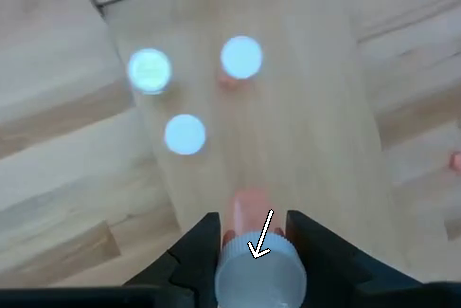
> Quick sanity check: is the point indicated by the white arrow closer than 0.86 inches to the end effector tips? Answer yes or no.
no
